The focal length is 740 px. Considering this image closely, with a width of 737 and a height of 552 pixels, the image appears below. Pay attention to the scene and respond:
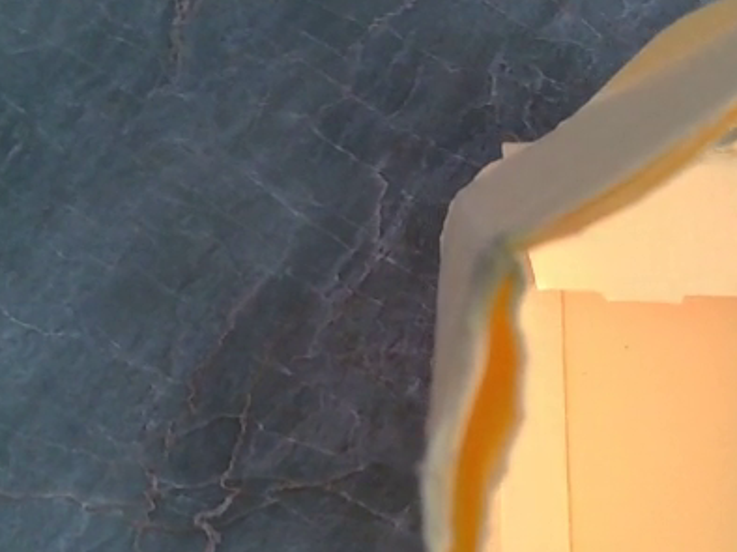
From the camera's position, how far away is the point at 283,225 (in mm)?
206

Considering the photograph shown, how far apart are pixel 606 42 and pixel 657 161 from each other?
6.41 inches

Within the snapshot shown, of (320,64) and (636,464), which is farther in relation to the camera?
(320,64)

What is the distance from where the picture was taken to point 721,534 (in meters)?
0.17

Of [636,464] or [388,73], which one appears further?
[388,73]

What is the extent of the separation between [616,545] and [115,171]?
16.5cm

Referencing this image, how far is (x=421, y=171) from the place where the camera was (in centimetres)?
21.3

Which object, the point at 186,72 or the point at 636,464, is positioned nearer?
the point at 636,464

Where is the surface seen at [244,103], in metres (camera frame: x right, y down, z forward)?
(-0.033, -0.046, 0.205)

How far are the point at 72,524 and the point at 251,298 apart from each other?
2.92 inches

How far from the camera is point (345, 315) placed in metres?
0.21

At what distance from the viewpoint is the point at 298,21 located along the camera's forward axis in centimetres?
20.8

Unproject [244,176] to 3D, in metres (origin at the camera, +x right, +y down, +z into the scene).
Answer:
(-0.033, -0.026, 0.205)

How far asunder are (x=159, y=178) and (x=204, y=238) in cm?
1.9

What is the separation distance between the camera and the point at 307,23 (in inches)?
8.23

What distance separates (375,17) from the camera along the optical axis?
21.2 cm

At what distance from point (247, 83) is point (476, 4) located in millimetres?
70

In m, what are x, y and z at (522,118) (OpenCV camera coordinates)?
(0.046, -0.046, 0.218)

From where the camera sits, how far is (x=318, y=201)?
0.681 ft

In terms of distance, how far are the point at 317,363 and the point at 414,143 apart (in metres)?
0.07

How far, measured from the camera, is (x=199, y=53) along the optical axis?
204mm
